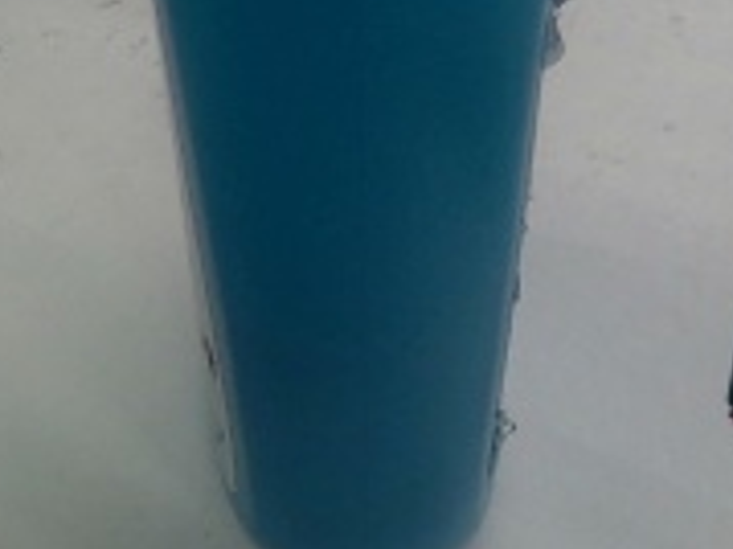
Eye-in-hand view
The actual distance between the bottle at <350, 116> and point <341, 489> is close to 8.0 cm.
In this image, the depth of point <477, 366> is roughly 15.9 cm.
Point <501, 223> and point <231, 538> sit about 10.0 cm from each other.
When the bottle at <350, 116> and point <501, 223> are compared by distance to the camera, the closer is the bottle at <350, 116>.
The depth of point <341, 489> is 17.0 cm.
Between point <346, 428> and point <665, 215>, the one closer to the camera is point <346, 428>.
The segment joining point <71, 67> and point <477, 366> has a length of 23.8 cm.
